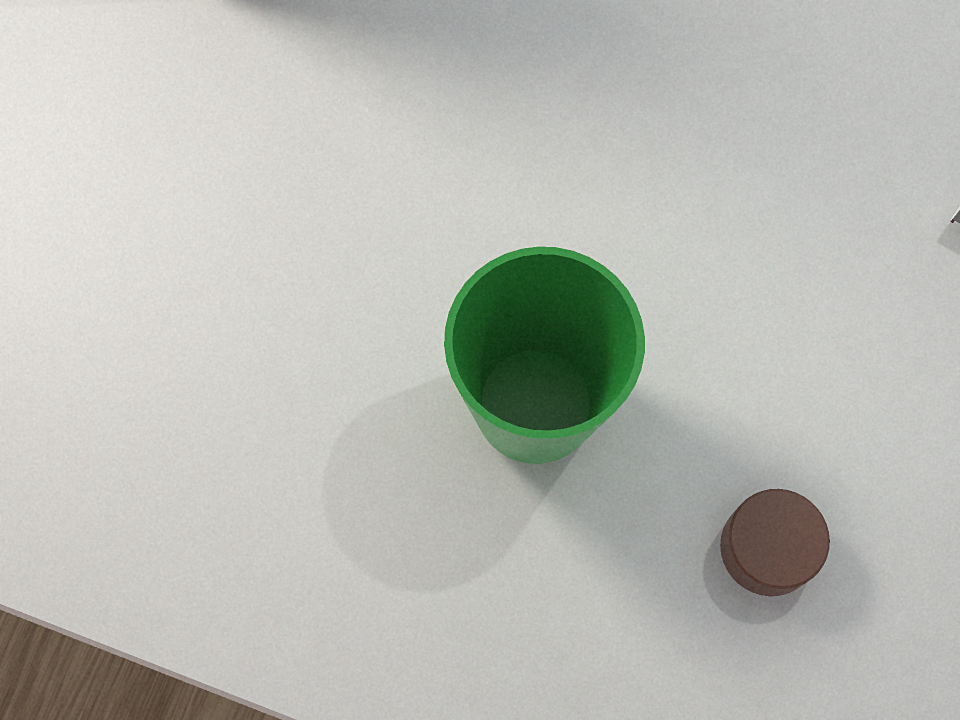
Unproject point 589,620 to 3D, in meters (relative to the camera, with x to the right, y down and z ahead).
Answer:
(0.044, 0.105, 0.616)

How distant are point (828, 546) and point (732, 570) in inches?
1.54

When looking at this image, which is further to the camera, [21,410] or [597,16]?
[597,16]

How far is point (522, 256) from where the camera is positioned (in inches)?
22.18

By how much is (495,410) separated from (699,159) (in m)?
0.146

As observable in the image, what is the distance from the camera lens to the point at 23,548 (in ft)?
2.047

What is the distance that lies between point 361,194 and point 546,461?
0.473 ft

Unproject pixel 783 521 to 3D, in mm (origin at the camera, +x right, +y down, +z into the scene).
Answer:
(120, 64, 604)

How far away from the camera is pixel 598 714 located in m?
0.606

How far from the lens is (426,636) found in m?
0.614

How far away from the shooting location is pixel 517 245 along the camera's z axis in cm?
66.1

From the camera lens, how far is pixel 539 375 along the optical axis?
25.23 inches

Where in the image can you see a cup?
[543, 350]

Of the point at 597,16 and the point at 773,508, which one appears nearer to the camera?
the point at 773,508

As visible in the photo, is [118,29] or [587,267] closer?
[587,267]

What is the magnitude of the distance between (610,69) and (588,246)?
8.5 cm

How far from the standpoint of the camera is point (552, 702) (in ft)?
1.992

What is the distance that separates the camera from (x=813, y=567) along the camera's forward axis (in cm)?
59.8
